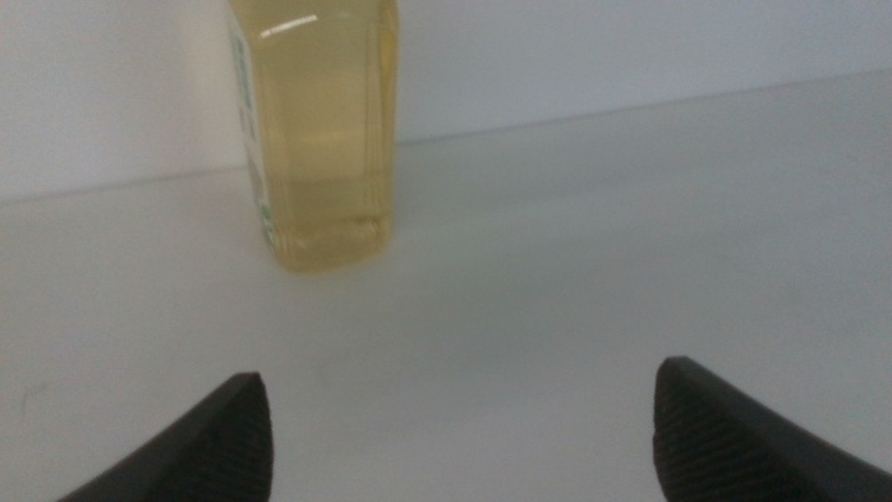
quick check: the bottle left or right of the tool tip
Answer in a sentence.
To line up with the bottle, the gripper must shift left.
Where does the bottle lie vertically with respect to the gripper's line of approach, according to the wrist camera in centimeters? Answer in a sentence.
The end-effector-frame vertical offset from the gripper line to the bottle comes out to 5.8 centimetres up.
